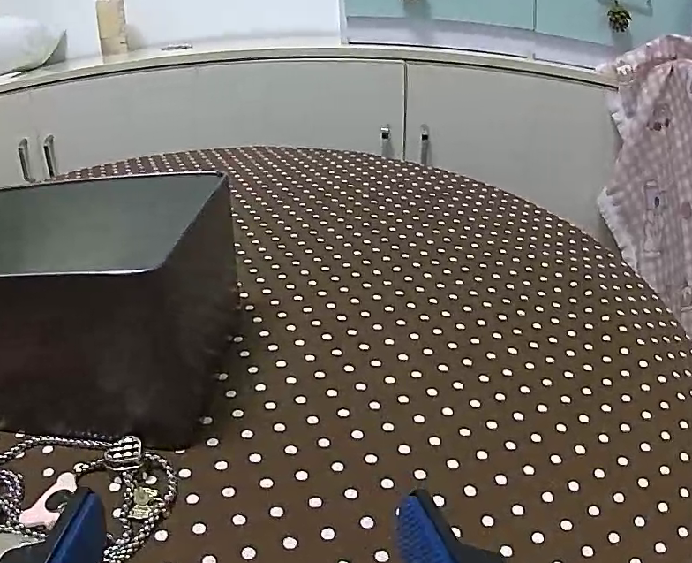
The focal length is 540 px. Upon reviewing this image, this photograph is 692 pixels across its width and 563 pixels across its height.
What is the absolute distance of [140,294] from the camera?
0.473 feet

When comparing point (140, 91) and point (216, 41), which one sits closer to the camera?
point (140, 91)

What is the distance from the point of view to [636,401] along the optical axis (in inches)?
7.82

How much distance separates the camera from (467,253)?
31.1 centimetres

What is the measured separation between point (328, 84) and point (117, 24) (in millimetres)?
665

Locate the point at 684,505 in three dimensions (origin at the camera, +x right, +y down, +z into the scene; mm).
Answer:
(122, 70, 153)

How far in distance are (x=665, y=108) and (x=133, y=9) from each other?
1290 mm

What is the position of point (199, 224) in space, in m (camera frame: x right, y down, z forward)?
(-0.049, -0.020, 0.179)

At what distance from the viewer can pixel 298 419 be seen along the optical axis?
0.620ft

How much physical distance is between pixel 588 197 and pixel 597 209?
1.33 inches

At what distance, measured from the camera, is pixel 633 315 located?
0.255 meters

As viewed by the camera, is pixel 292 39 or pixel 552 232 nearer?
pixel 552 232

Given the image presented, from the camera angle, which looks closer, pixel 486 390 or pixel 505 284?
pixel 486 390

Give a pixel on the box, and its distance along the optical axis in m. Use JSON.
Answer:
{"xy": [56, 323], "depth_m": 0.149}

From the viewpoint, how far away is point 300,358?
0.221m

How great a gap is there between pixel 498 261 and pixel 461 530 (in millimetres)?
184

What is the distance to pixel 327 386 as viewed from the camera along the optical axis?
20.6 centimetres

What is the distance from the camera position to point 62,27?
131.6 cm
